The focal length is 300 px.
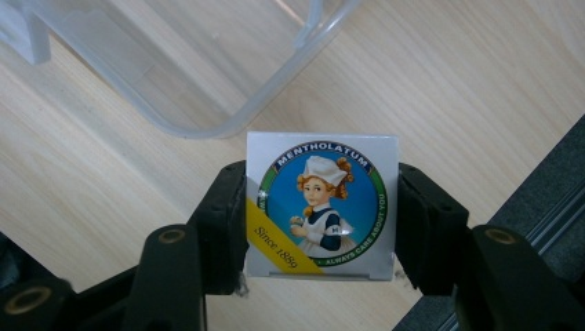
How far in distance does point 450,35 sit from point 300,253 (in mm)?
286

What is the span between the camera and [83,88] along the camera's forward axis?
0.251 meters

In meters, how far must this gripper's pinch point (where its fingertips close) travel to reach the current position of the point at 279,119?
0.164

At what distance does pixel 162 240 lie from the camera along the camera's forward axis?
67 millimetres

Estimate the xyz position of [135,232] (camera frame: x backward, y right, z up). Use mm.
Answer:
(-259, -135, -58)

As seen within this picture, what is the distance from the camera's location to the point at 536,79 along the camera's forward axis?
29.3cm

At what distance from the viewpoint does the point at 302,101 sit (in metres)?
0.270

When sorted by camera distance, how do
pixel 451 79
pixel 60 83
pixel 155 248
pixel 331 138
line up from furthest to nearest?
pixel 451 79 → pixel 60 83 → pixel 331 138 → pixel 155 248

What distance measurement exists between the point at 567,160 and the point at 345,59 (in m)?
1.412

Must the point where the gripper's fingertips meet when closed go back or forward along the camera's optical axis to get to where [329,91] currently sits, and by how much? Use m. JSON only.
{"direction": "forward", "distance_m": 0.160}

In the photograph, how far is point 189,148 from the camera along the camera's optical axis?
261 mm

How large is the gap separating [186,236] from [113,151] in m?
0.228

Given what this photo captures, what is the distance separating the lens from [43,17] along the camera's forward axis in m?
0.154

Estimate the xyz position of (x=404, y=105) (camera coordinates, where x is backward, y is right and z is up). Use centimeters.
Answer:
(-28.1, 10.6, 5.6)

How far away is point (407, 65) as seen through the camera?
0.916 ft

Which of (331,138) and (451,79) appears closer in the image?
(331,138)

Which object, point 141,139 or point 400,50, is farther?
point 400,50

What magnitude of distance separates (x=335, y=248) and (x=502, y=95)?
294mm

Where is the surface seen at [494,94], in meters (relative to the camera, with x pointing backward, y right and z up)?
(-0.289, 0.197, 0.069)

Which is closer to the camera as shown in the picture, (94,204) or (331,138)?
(331,138)

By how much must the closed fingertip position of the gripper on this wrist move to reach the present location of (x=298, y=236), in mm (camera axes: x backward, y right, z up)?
(24, -7, -15)

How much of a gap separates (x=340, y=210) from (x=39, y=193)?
0.280 m

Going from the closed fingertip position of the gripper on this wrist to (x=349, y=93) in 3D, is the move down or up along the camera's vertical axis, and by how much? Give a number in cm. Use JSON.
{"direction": "up", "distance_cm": 7.3}

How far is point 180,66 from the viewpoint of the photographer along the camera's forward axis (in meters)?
0.258

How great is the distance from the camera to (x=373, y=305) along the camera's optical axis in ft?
0.929

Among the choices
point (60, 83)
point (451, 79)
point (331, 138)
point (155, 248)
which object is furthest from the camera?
point (451, 79)

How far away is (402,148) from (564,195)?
1373mm
